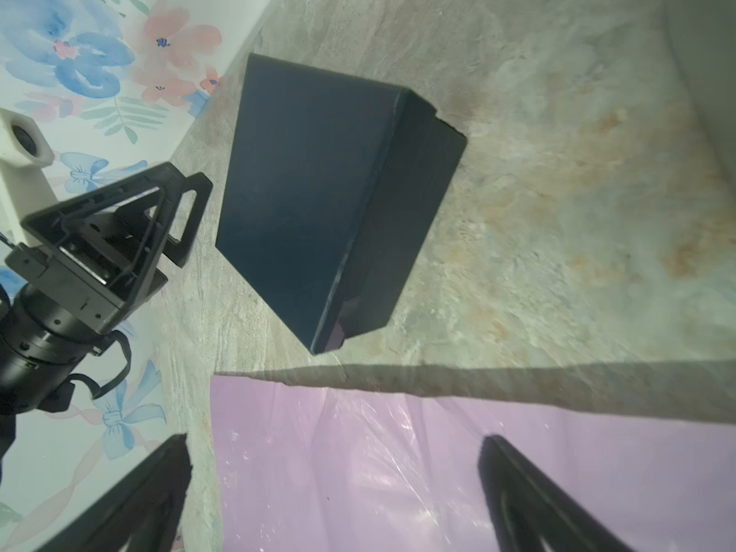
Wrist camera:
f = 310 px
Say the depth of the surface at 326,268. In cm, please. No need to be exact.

16 cm.

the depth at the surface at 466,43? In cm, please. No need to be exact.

19 cm.

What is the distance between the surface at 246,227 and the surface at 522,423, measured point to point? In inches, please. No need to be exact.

8 in.

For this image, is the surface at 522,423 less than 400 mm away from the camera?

Yes.

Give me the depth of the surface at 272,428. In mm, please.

326 mm.

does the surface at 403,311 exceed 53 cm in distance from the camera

No.

